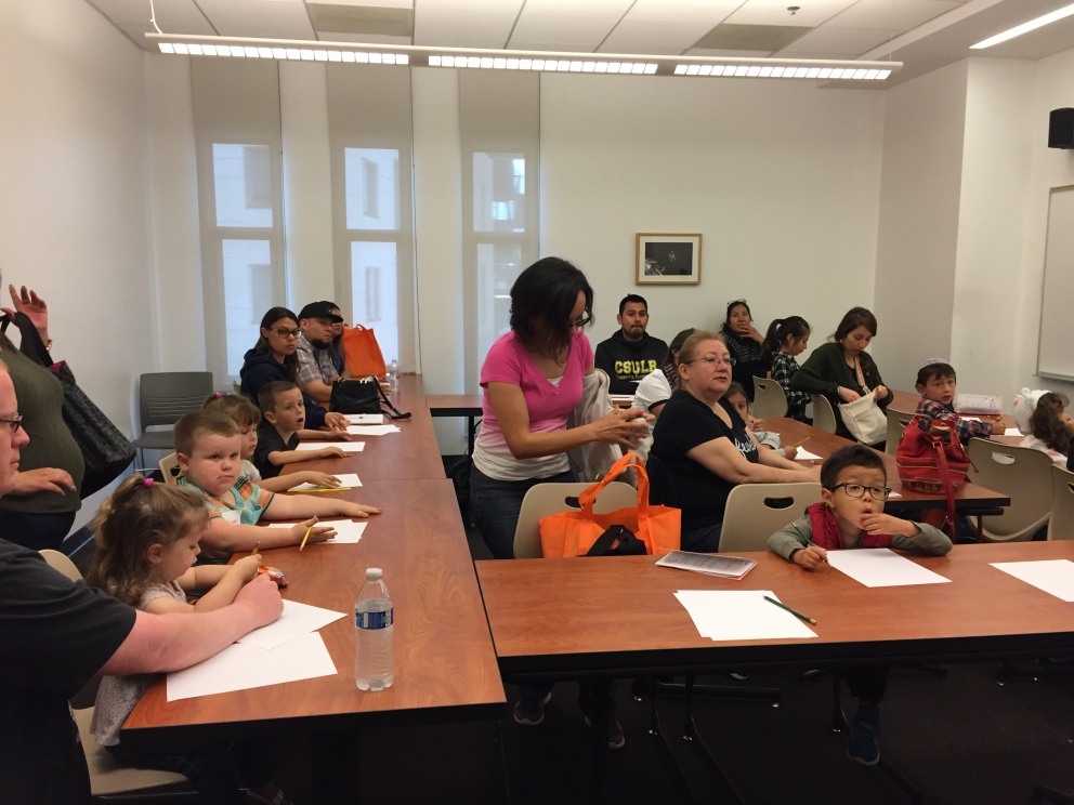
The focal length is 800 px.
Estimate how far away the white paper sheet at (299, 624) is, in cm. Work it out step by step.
Opposite edges: (239, 642), (346, 614)
Physical size ≈ 22.4 cm
Size in pixels = √((346 - 239)² + (642 - 614)²) = 111 px
Distance from the camera = focal length × physical size / size in pixels = 800 × 22.4 / 111 = 161.4 cm
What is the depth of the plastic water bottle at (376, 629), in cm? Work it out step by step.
Opposite edges: (374, 567), (373, 691)
Physical size ≈ 21.7 cm
Size in pixels = √((374 - 373)² + (691 - 567)²) = 124 px
Distance from the camera = focal length × physical size / size in pixels = 800 × 21.7 / 124 = 140.0 cm
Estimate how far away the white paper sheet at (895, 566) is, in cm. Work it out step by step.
Opposite edges: (826, 552), (949, 581)
Physical size ≈ 33.2 cm
Size in pixels = √((949 - 826)² + (581 - 552)²) = 126 px
Distance from the camera = focal length × physical size / size in pixels = 800 × 33.2 / 126 = 210.8 cm
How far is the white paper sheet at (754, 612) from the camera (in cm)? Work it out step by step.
Opposite edges: (674, 592), (817, 636)
Physical size ≈ 33.2 cm
Size in pixels = √((817 - 674)² + (636 - 592)²) = 150 px
Distance from the camera = focal length × physical size / size in pixels = 800 × 33.2 / 150 = 177.1 cm
